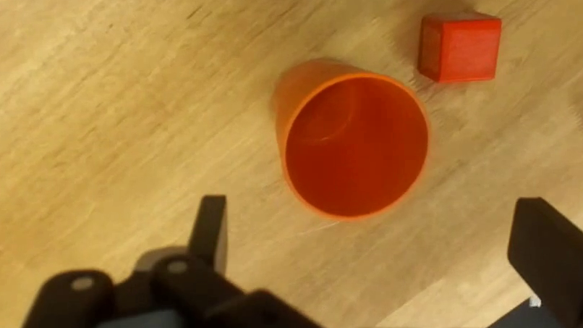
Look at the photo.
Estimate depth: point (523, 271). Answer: 15.8 centimeters
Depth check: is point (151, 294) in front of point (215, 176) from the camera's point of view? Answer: Yes
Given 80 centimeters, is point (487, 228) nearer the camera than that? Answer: Yes
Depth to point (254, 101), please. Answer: 33.3 centimeters
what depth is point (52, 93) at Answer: 30.5 centimeters
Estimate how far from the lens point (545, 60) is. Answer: 36.4 centimeters
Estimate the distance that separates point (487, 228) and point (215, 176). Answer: 21.3 centimeters
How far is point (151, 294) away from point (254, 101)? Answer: 23.1 centimeters
